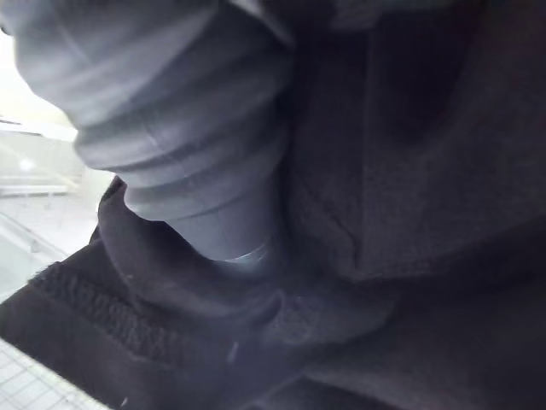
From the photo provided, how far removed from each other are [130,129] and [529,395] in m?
0.094

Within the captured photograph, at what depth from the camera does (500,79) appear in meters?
0.048

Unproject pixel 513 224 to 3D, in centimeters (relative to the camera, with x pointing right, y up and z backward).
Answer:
(5.0, -0.2, -5.1)

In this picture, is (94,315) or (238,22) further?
(94,315)

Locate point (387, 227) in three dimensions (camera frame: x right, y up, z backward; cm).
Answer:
(2.8, -0.3, -5.9)

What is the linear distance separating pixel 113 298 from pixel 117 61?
69 mm

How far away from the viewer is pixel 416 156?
2.12 inches

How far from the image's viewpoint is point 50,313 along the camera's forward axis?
0.080 meters

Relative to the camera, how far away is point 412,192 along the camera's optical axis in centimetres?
5.5

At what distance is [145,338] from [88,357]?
0.060 ft

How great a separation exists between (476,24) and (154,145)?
0.212ft

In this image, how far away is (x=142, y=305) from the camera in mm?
78

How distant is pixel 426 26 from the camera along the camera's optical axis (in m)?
0.050

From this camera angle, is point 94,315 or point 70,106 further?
point 94,315

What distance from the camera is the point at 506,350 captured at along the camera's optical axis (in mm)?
54

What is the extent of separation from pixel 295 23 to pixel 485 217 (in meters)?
0.054

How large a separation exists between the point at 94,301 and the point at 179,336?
30 millimetres

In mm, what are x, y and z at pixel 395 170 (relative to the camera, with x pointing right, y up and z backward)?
(28, 9, -55)

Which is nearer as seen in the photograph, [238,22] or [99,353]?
[238,22]

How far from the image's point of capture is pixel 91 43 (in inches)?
1.52

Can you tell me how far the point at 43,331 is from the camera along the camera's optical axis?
78 millimetres
